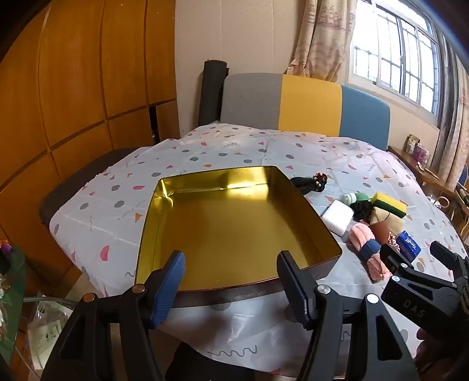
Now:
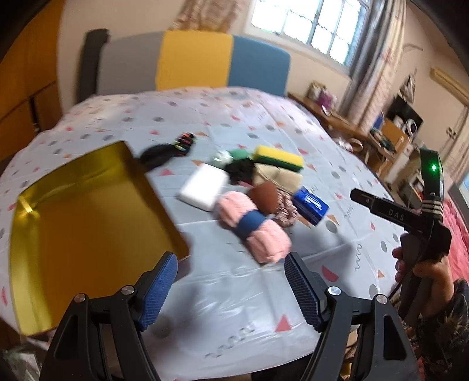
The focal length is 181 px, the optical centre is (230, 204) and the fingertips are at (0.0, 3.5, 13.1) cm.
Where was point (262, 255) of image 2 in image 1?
[377, 273]
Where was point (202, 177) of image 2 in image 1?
[337, 209]
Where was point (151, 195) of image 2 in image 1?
[308, 213]
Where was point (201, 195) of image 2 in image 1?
[338, 223]
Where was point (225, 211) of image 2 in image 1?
[356, 236]
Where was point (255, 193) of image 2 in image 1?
[374, 229]
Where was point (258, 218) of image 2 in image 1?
[377, 245]
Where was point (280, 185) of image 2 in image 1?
[389, 227]
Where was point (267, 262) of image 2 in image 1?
[378, 279]
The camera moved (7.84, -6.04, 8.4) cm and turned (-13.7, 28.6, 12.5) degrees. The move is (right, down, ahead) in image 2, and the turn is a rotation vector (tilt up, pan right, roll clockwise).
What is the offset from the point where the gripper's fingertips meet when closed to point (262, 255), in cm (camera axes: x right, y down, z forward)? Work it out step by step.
In image 1: (377, 273)
Lens distortion: too large to triangulate
Depth: about 23.4 cm
Right of the camera: about 4.3 cm
Down from the camera: about 6.8 cm
From the fingertips = (right, down, depth) - fingertips = (4.3, 6.8, 23.4) - (0.0, 3.5, 13.1) = (4.3, 3.3, 10.3) cm
Between the fingers? no
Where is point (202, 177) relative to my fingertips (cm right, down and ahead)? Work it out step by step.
In image 1: (337, 209)
Lens distortion: too large to triangulate
Depth: about 30.9 cm
Right of the camera: about -4.8 cm
Down from the camera: about -4.8 cm
From the fingertips = (right, down, depth) - fingertips = (-4.8, -4.8, 30.9) - (0.0, 3.5, 13.1) = (-4.8, -8.3, 17.8) cm
Between the fingers? no
